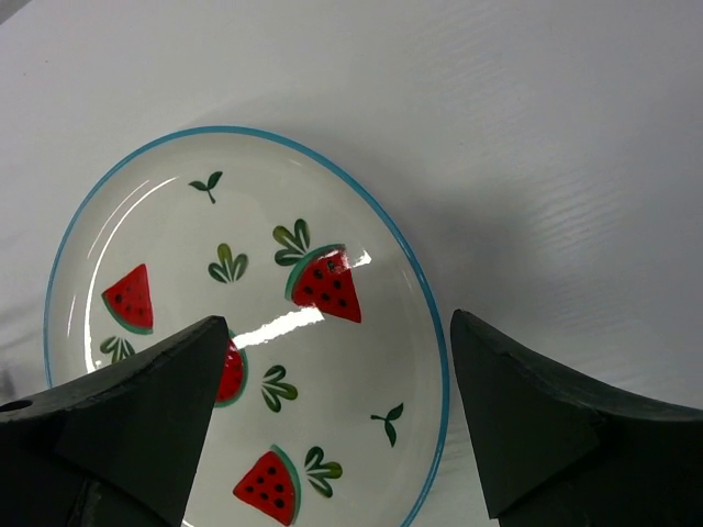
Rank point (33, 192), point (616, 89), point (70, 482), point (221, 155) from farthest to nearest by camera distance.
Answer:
1. point (33, 192)
2. point (221, 155)
3. point (616, 89)
4. point (70, 482)

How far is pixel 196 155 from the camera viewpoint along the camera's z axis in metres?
0.19

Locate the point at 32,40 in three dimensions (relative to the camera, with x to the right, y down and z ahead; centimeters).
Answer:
(-18.3, -12.9, 24.5)

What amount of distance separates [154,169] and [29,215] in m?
0.12

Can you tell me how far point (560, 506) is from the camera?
7.2 cm

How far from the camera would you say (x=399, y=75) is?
179mm

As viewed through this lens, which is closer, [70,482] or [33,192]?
[70,482]

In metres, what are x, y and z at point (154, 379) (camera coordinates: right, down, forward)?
(-0.044, 0.025, 0.094)

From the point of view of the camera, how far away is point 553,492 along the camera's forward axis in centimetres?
7.4

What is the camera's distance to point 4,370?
0.880 ft

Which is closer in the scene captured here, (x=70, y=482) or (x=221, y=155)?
(x=70, y=482)

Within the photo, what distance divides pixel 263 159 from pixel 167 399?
113 millimetres

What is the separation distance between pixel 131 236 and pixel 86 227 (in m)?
0.02

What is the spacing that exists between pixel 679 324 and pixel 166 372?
6.66 inches

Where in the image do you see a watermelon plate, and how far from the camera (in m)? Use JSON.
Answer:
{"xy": [264, 318], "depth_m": 0.193}

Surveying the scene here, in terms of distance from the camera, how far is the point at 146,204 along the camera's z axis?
0.677 ft

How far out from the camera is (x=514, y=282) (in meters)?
0.17

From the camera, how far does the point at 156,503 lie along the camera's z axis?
3.75 inches
